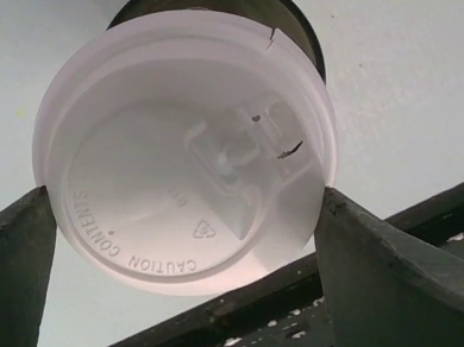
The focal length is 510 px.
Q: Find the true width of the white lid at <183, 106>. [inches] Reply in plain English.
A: The white lid at <183, 106> is roughly 3.3 in across.
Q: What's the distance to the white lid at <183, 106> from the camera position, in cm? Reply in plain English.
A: The white lid at <183, 106> has a depth from the camera of 13.2 cm.
